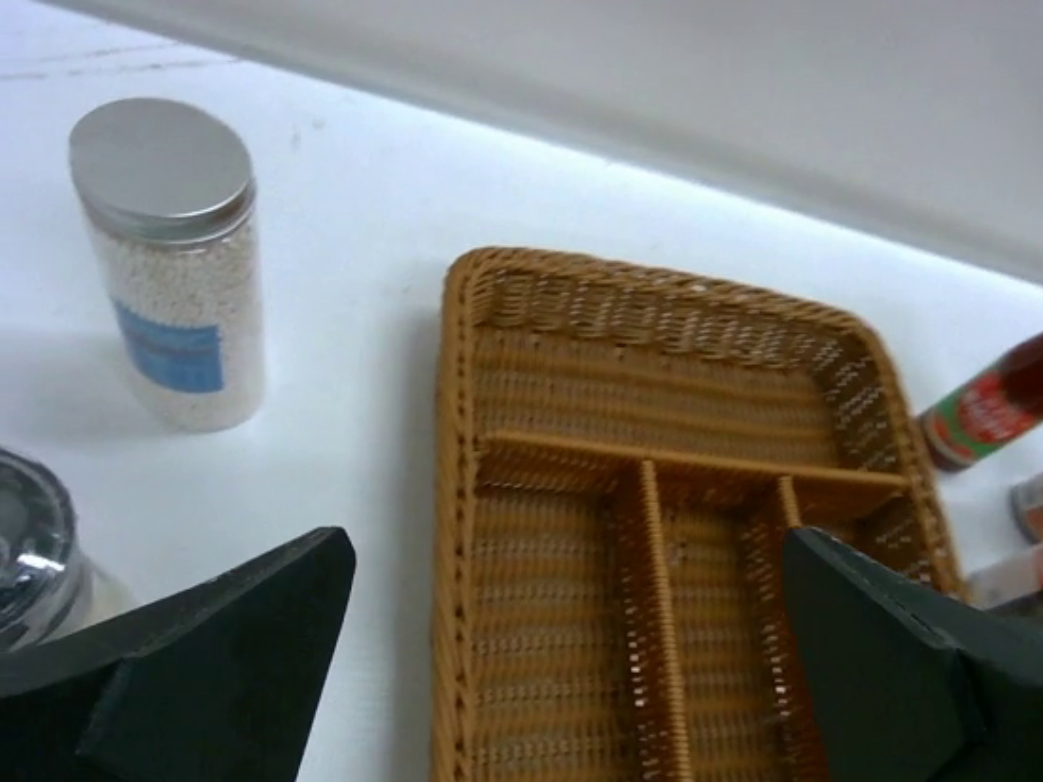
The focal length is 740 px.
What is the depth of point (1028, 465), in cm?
57.9
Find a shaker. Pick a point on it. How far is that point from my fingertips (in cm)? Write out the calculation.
Where the fingertips would meet: pixel (563, 546), depth ≈ 14.9 cm
Shaker: pixel (178, 263), depth ≈ 26.7 cm
Ahead = object depth - fingertip depth = 26.7 - 14.9 = 11.8 cm
Right of the fingertips ≈ -14.4 cm
Down from the fingertips ≈ -9.0 cm
Distance = √(ahead² + right² + down²) = √(11.8² + (-14.4)² + (-9.0)²) = 20.7 cm
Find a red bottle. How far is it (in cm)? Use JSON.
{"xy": [1026, 378], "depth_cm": 46.5}
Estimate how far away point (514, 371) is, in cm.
44.0
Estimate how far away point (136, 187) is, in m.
0.249
